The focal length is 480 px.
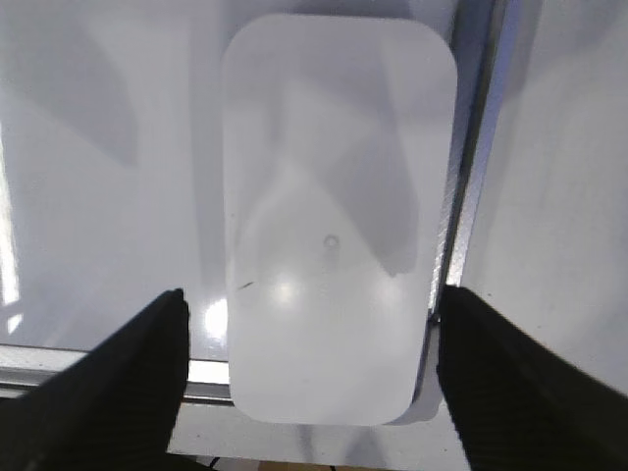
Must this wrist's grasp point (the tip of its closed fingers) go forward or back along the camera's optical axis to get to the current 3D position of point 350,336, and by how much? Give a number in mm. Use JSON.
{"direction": "forward", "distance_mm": 26}

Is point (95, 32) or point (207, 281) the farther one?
point (207, 281)

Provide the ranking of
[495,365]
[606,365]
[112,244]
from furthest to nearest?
[606,365] > [112,244] > [495,365]

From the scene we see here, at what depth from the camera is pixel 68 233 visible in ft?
0.568

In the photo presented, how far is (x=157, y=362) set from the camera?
99 mm

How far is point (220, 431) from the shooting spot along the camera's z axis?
217 mm

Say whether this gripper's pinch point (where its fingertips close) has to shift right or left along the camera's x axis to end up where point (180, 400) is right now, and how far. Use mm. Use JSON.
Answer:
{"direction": "left", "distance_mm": 31}

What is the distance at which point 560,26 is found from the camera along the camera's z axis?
6.11 inches

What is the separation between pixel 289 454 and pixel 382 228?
0.140 meters

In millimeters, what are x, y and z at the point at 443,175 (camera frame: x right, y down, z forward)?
(35, -12, 131)

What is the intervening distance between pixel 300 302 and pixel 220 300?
5.0 cm

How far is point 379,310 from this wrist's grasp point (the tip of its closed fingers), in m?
0.031

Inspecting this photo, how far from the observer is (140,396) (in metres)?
0.091

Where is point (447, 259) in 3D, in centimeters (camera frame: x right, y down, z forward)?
(4.7, 1.5, 17.1)

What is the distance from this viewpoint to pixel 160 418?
102 millimetres

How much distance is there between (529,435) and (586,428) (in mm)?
13

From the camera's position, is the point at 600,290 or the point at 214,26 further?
the point at 600,290

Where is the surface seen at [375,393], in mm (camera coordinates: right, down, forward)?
(19, 58, 159)

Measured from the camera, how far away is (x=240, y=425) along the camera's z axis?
0.215 meters

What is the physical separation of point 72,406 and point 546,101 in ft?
0.527

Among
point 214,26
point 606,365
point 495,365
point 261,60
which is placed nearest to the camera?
point 495,365

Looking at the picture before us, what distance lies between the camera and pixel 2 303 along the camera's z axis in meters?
0.181

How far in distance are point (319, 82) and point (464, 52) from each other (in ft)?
0.171

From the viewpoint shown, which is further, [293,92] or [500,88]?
[500,88]

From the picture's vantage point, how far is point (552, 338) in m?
0.197

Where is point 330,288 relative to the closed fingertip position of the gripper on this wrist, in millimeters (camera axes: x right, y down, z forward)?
(5, -5, 20)

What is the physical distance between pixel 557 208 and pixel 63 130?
6.88 inches
